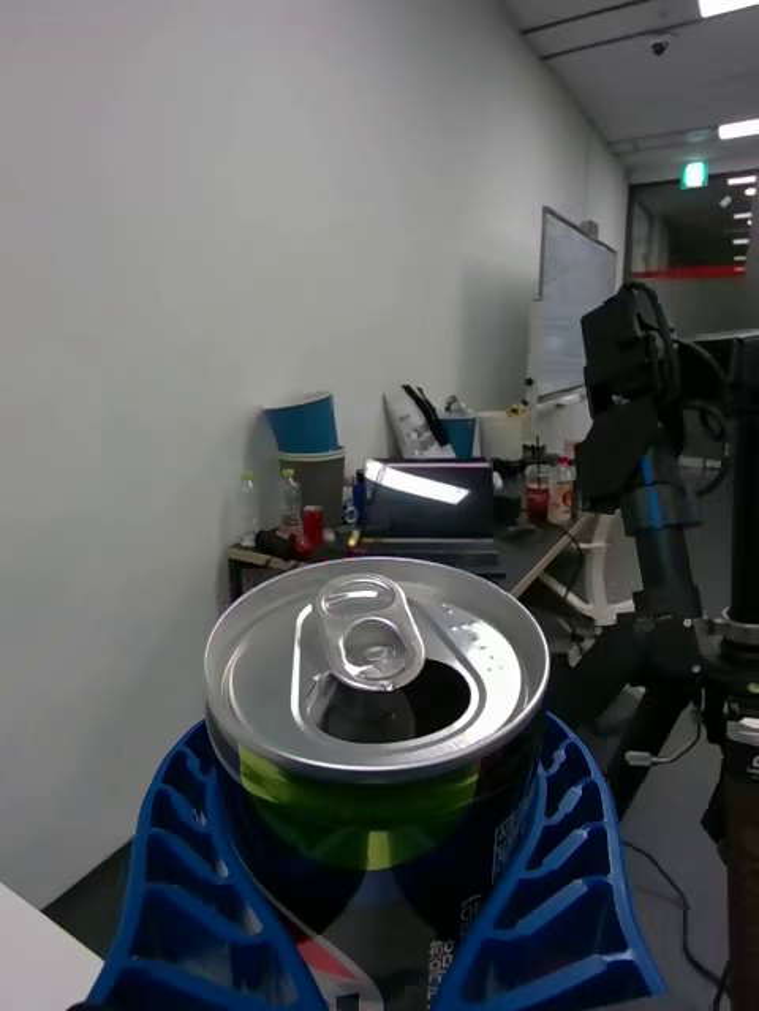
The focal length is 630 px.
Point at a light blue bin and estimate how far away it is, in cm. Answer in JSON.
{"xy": [312, 422], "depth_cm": 173.1}
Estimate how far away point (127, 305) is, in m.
1.364
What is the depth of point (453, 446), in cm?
258.2
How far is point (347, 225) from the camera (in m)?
2.026
